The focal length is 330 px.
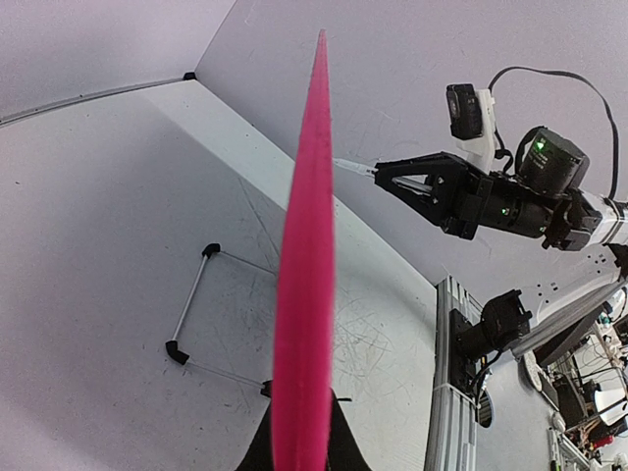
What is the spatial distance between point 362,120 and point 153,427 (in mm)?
597

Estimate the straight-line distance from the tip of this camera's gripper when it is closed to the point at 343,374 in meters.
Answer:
0.323

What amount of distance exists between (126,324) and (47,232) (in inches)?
4.95

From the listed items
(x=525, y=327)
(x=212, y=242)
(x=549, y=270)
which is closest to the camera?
(x=212, y=242)

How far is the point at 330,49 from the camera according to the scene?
22.88 inches

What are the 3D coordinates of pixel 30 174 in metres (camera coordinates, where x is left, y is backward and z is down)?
(0.310, -0.285, -0.062)

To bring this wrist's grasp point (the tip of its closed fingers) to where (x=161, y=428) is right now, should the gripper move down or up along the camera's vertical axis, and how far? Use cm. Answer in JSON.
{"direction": "down", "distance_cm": 11.4}

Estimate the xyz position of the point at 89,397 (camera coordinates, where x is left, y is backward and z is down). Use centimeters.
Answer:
(17.4, -20.7, 13.5)

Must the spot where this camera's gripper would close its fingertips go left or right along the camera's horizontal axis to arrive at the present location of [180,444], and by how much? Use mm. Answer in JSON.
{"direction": "left", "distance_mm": 106}

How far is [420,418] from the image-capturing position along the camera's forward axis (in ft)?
1.335

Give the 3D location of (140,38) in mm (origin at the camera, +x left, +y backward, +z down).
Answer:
(280, -457, -324)

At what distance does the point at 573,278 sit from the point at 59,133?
810mm

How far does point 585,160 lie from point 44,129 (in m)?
0.638

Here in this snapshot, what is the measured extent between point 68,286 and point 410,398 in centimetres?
45.1

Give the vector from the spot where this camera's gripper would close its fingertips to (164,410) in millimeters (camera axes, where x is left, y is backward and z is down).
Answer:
(121, -147, 103)

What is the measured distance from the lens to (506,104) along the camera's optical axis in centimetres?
51.6

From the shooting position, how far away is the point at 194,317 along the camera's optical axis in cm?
32.1

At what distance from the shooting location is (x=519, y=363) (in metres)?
0.715

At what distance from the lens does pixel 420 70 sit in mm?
547

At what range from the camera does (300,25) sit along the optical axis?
1.892 feet

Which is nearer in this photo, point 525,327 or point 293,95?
point 525,327

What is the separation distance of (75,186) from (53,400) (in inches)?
9.26

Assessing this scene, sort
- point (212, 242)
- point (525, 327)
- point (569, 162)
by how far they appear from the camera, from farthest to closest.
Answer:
1. point (525, 327)
2. point (212, 242)
3. point (569, 162)

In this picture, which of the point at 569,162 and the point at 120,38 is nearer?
the point at 569,162

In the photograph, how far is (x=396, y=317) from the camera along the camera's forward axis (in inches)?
21.07

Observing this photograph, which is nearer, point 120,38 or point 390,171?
point 390,171

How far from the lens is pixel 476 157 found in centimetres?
29.1
